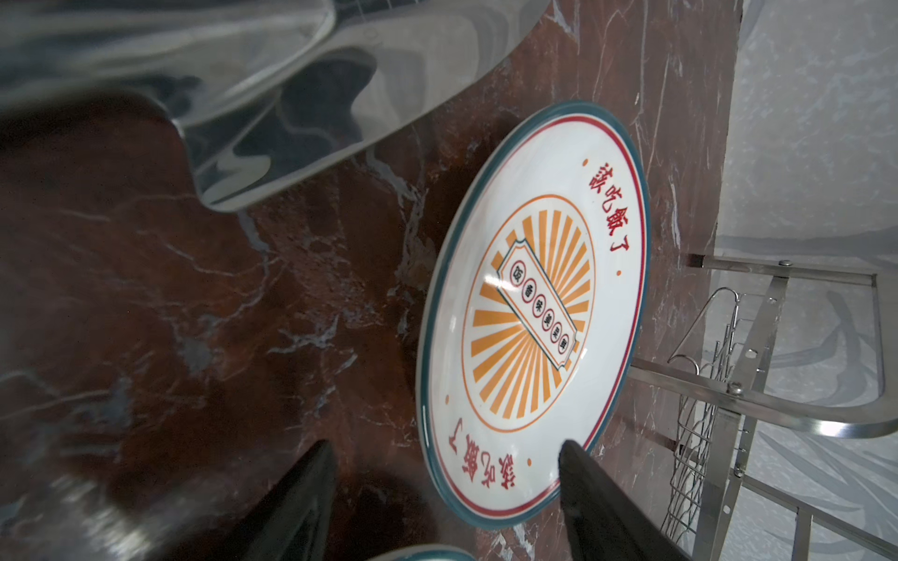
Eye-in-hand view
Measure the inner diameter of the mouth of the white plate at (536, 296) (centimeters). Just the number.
19.0
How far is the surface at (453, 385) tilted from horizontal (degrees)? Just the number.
24
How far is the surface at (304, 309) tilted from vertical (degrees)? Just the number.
90
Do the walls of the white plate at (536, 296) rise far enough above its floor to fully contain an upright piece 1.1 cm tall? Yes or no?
yes
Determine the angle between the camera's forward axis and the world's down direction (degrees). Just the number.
42
